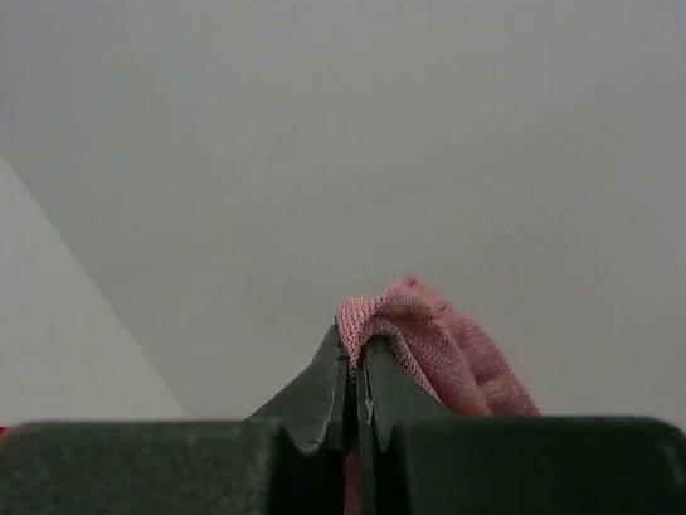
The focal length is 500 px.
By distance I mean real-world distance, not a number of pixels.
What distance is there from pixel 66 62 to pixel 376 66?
0.498m

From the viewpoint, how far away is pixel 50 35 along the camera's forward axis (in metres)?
0.747

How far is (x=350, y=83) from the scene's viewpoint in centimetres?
61.3

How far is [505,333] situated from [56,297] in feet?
2.603

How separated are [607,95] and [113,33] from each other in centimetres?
65.3

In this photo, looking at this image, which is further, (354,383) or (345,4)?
(345,4)

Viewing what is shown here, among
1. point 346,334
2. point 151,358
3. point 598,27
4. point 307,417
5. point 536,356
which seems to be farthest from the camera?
point 151,358

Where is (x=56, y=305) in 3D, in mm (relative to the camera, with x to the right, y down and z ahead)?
(-528, 88, 920)

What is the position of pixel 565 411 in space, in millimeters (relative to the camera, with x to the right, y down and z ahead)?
(322, 222, 702)

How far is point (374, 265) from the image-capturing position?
71.8cm

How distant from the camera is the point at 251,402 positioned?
0.987 metres

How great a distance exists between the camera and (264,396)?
0.960m

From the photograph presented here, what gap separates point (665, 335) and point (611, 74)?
12.70 inches

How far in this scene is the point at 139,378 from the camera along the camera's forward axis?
1030 mm

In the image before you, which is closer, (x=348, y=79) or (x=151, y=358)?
(x=348, y=79)

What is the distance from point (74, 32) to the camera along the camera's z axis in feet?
2.394

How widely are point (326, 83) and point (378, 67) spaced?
0.071m

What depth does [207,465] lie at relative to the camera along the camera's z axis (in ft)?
0.107

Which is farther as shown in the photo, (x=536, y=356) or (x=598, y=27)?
(x=536, y=356)

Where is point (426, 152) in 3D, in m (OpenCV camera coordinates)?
(0.104, -0.131, 0.617)

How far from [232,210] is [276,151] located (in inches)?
5.28

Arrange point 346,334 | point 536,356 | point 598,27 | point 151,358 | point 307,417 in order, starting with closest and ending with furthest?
1. point 307,417
2. point 346,334
3. point 598,27
4. point 536,356
5. point 151,358

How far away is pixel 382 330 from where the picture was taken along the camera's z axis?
0.133m
